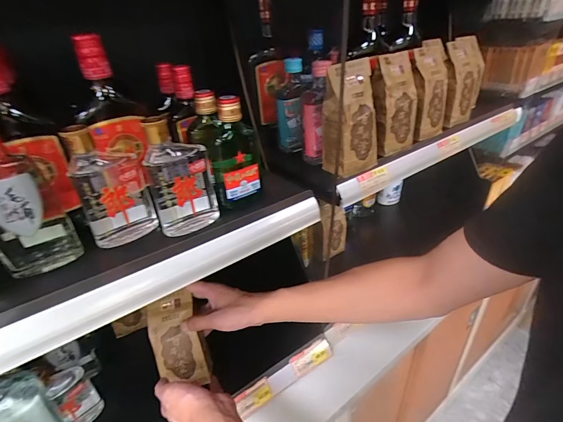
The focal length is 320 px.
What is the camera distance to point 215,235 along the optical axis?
35.6 centimetres

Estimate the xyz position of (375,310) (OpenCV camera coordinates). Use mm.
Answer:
(121, 127, 416)

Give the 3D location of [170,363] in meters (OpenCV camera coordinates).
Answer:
(-0.163, 0.224, 0.476)

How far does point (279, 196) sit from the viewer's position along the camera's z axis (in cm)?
47.5

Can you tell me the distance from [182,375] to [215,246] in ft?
0.827

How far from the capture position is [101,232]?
14.39 inches

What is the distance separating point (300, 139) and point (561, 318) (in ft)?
1.370

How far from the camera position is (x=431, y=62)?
0.543m

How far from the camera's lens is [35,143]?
0.328 metres

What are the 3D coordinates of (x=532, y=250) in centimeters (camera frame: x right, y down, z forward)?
(24.9, 3.9, 32.2)

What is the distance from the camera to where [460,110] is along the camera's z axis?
24.70 inches

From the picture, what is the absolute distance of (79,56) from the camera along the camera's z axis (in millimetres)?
325

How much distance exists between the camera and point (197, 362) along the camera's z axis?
0.489 metres

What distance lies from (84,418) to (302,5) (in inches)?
26.85

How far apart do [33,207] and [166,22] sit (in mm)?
392

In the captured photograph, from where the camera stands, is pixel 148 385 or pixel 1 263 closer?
pixel 1 263

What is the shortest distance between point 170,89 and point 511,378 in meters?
1.584

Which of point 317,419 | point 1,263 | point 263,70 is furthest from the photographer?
point 263,70

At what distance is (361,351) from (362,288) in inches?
8.48

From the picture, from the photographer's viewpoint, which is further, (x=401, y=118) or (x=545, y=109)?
(x=545, y=109)

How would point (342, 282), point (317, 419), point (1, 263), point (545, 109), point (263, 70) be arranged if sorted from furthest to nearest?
point (545, 109) → point (263, 70) → point (317, 419) → point (342, 282) → point (1, 263)

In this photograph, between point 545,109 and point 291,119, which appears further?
point 545,109

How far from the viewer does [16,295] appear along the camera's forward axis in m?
0.314
